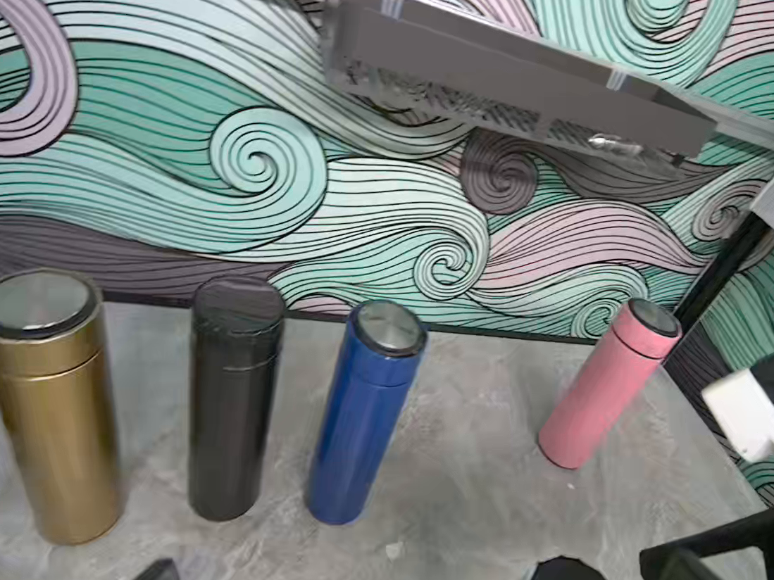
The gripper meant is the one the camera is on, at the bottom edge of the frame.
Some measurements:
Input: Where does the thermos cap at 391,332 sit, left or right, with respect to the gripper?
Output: left
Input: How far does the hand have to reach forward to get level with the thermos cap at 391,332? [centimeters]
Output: 24.6
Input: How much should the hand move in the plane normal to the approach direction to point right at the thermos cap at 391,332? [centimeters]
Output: left by 2.3, down by 9.3
